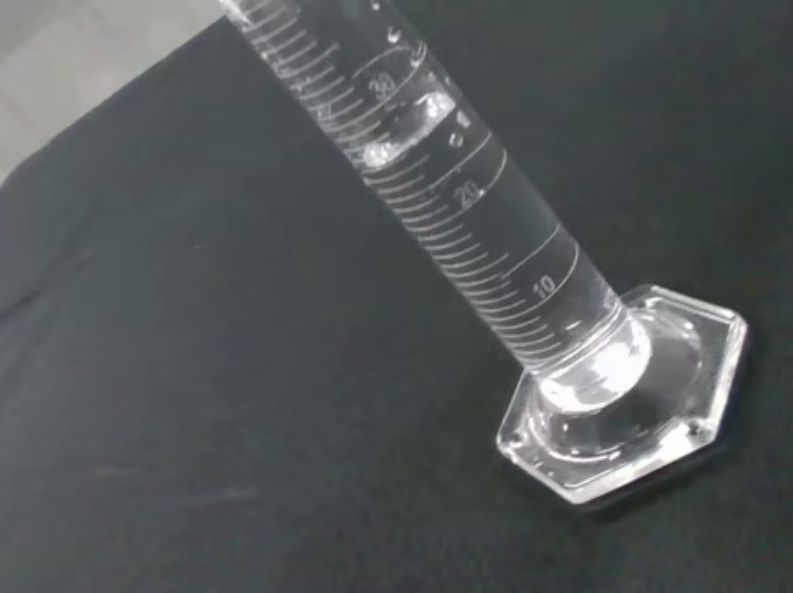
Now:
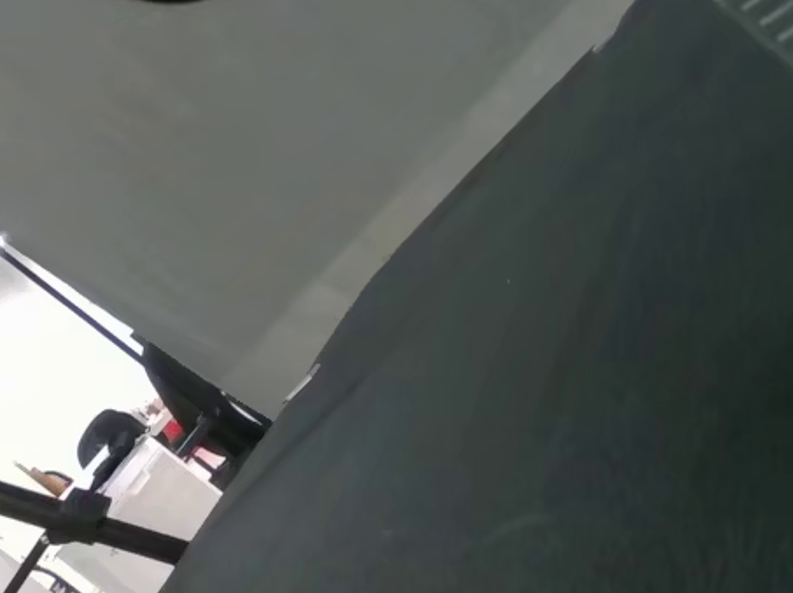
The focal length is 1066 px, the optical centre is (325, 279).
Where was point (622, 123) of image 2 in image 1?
[295, 118]
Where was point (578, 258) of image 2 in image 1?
[263, 252]
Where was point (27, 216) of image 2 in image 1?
out of view
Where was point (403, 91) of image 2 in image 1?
out of view
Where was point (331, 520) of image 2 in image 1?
[30, 442]
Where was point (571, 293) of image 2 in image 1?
[259, 287]
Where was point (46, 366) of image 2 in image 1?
out of view
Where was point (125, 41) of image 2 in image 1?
out of view
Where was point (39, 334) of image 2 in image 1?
out of view
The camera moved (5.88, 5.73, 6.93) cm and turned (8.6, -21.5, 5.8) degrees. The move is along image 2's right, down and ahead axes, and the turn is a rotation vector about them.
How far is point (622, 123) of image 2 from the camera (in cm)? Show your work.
Match in image 1: (295, 118)
Lens distortion: small
With the camera's turn undone = (295, 118) rotated by (-8.6, 21.5, -5.8) degrees = (699, 259)
Disparity in y = 259 - 123 = 136 px
Pixels from centre = 259 - 279 = -20 px
Depth = (focal length · move down - pixels from centre · move ahead) / disparity = (1066 · 5.73 - (-20) · 6.93) / 136 = (6108.18 - (-138.6)) / 136 = 6246.78 / 136 = 45.9 cm
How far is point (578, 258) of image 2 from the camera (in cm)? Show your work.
Match in image 1: (263, 252)
Lens distortion: small
With the camera's turn undone = (263, 252) rotated by (-8.6, 21.5, -5.8) degrees = (682, 403)
Disparity in y = 403 - 258 = 145 px
Pixels from centre = 403 - 279 = 124 px
Depth = (focal length · move down - pixels from centre · move ahead) / disparity = (1066 · 5.73 - 124 · 6.93) / 145 = (6108.18 - 859.32) / 145 = 5248.86 / 145 = 36.2 cm
